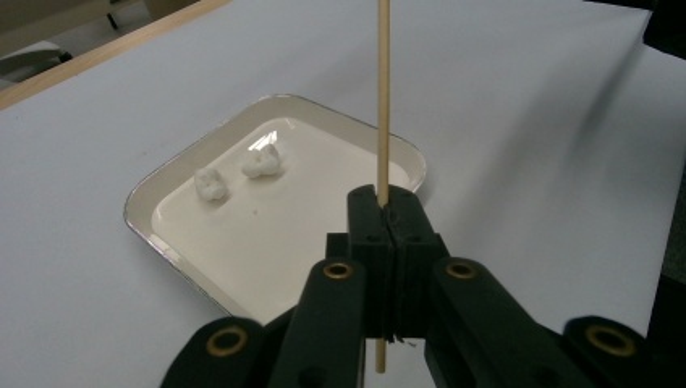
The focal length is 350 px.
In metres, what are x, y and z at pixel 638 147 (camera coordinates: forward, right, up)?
(0.239, 0.202, 0.032)

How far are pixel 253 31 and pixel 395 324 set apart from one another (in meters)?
0.405

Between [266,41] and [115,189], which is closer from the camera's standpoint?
[115,189]

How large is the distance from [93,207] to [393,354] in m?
0.222

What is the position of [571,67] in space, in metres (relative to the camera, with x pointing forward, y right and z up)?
(0.307, 0.201, 0.112)

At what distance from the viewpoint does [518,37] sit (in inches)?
13.67

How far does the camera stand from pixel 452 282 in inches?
2.64

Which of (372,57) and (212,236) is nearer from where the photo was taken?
(212,236)

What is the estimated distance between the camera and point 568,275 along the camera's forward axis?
18.4 cm

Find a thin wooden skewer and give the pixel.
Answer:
[384,97]

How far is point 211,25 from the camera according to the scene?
1.382 ft

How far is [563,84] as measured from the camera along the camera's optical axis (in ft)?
0.955

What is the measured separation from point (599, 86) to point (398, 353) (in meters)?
0.274

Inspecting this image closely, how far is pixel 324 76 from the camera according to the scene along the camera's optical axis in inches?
12.89

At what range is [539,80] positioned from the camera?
298 mm

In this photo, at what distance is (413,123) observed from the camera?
274 mm

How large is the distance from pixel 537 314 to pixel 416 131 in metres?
0.149

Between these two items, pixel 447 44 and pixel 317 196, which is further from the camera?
pixel 447 44
